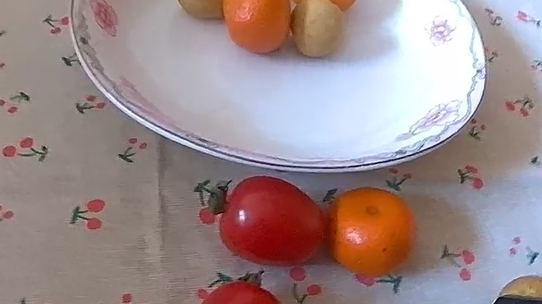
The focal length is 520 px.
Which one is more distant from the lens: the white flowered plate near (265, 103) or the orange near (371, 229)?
the white flowered plate
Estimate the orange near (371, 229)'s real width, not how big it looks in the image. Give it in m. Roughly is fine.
approx. 0.03 m
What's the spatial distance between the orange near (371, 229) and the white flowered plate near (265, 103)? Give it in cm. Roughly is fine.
approx. 8 cm
